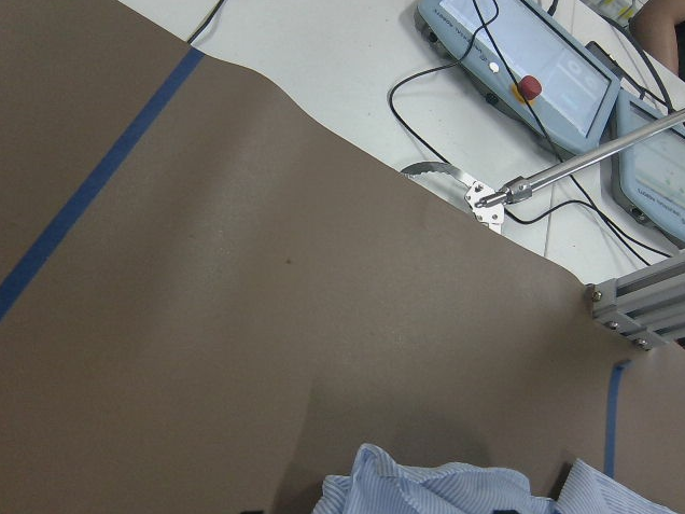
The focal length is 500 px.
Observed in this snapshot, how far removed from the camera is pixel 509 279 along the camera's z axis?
15.54 inches

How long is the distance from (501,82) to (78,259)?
21.17 inches

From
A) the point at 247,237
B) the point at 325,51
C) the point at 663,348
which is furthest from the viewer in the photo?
the point at 325,51

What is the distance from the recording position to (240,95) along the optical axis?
0.35 m

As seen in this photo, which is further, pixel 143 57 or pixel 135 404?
pixel 143 57

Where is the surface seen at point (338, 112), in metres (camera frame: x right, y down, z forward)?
(-0.004, -0.153, 0.533)

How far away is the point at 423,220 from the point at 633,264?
0.41 metres

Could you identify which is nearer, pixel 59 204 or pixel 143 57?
pixel 59 204

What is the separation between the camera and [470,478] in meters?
0.27

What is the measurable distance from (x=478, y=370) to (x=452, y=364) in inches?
0.86

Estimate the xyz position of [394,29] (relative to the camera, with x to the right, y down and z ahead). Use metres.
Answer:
(0.065, -0.285, 0.629)

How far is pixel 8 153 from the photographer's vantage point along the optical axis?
0.889 ft

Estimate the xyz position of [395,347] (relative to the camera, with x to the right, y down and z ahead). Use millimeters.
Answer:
(35, 59, 327)

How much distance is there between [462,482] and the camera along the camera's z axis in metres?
0.27

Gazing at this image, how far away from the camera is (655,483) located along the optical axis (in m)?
0.38

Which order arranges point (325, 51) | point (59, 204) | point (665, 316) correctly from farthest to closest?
point (325, 51), point (665, 316), point (59, 204)

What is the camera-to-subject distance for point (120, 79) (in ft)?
1.04

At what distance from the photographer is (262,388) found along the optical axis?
0.28m

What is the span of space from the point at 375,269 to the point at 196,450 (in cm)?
16.0

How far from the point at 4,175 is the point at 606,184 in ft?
2.28

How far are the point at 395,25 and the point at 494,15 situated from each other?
0.482 feet

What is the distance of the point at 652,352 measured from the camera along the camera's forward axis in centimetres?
43.1

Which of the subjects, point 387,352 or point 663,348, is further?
point 663,348
